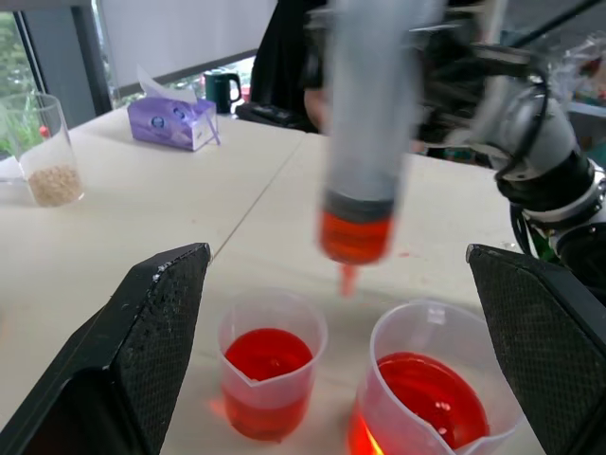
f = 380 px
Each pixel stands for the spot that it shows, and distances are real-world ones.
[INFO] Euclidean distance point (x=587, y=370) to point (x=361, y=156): 0.141m.
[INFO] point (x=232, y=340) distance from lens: 0.274m.
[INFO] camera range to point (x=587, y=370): 0.060m.
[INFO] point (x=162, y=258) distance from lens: 0.082m.
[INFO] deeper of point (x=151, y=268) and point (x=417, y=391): Point (x=417, y=391).
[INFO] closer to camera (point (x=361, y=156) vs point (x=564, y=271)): Point (x=564, y=271).
